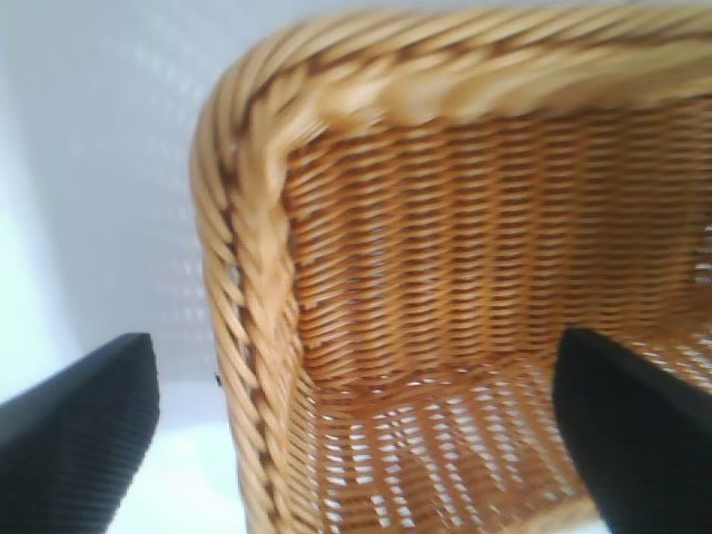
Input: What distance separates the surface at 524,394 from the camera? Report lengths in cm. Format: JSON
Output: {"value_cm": 26.4}
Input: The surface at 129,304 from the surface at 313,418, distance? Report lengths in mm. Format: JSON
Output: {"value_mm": 89}
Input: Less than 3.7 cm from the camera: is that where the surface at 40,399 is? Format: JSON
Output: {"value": false}
